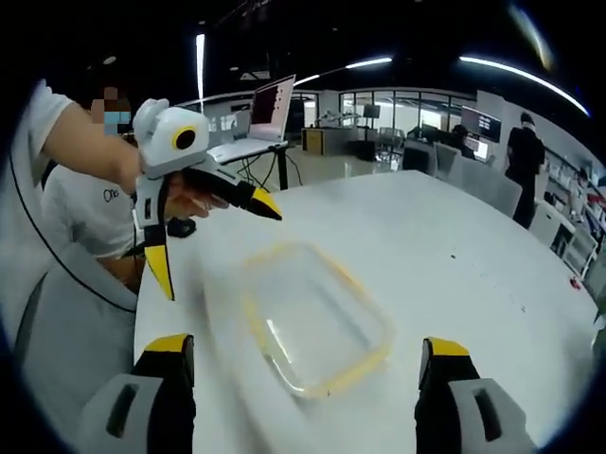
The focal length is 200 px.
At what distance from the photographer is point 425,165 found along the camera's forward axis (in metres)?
3.170

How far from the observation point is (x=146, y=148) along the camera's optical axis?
0.437 ft

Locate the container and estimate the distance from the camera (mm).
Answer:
(317,322), 246 mm

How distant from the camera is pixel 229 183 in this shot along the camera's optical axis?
0.220m

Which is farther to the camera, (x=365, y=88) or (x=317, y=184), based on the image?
(x=365, y=88)

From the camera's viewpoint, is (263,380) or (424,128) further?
(424,128)

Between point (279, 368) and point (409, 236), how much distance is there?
363mm

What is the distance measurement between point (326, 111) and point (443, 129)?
3.542 meters

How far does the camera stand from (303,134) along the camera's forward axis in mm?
4647

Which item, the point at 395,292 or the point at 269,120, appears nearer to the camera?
the point at 395,292

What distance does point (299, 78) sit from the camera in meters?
4.385

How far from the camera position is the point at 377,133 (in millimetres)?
4465

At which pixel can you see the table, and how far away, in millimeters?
(454,236), 390 millimeters

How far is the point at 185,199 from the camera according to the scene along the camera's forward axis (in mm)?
229

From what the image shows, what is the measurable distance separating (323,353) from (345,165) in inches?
160.38

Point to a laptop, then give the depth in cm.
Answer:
(270, 104), 59.7 cm

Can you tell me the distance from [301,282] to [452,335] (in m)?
0.245

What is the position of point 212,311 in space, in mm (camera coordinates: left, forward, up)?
(134, 258, -102)

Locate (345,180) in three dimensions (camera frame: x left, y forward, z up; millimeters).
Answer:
(-152, 707, 231)

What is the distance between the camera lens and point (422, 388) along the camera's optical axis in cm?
6.0
